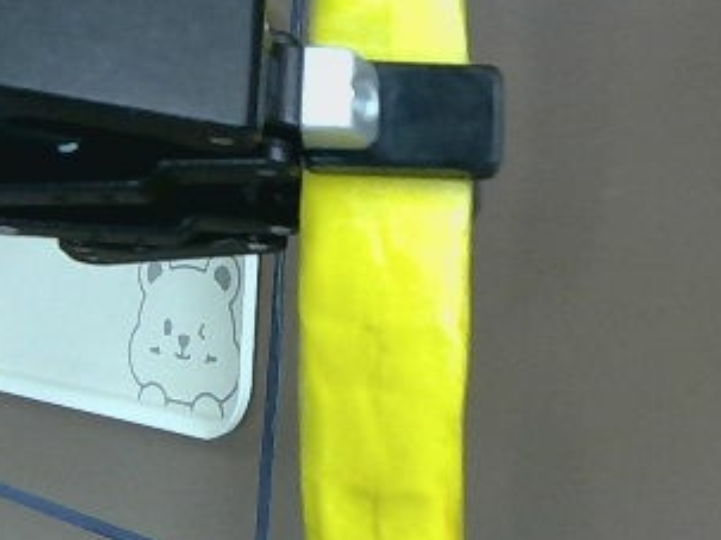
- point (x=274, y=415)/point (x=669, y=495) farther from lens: point (x=274, y=415)
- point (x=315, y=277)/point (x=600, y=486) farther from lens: point (x=600, y=486)
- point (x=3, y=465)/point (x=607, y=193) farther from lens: point (x=3, y=465)
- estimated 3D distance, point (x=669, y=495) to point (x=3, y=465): 54.8 cm
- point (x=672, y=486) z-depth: 46.0 cm
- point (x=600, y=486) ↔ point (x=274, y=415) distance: 21.7 cm
